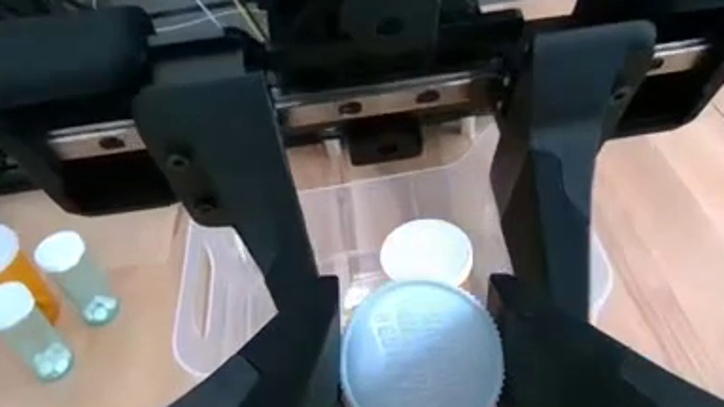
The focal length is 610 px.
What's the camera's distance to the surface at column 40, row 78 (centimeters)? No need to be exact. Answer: 13 cm.
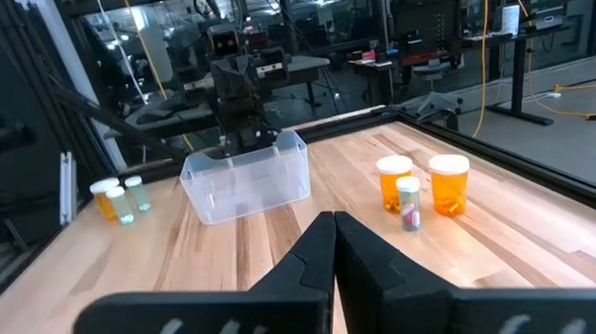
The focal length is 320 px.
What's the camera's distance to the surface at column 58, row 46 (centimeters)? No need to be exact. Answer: 281 cm.
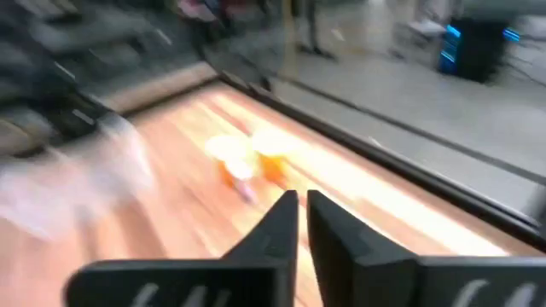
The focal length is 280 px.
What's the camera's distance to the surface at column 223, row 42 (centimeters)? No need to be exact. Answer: 351 cm.
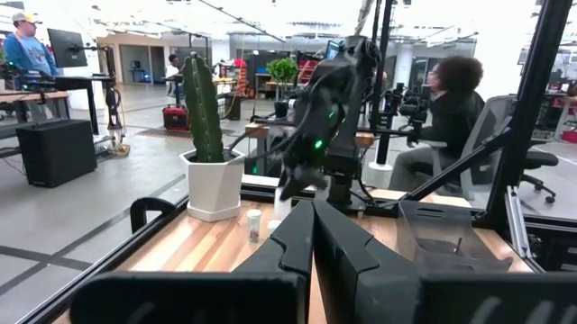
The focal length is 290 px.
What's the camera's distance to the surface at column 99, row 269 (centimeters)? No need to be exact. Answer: 47 cm.
